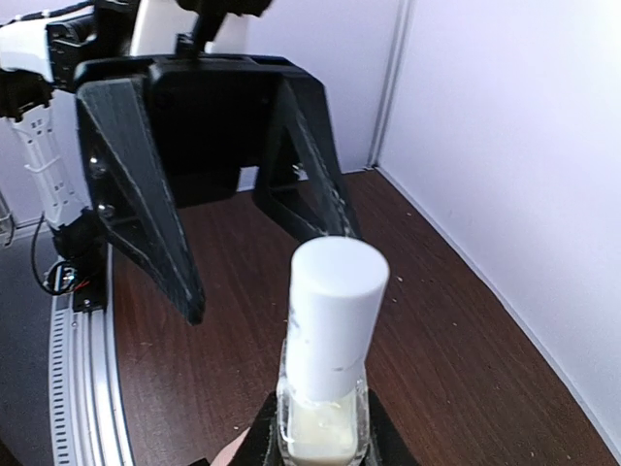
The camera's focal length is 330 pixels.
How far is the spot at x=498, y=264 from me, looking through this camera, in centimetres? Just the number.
63.3
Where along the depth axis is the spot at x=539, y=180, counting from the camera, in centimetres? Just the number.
50.6
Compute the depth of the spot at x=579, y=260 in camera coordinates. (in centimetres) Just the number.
45.1
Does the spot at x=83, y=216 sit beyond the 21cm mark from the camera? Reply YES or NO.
YES
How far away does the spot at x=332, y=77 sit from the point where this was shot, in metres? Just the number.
0.727
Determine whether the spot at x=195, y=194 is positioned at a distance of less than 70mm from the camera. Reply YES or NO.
NO
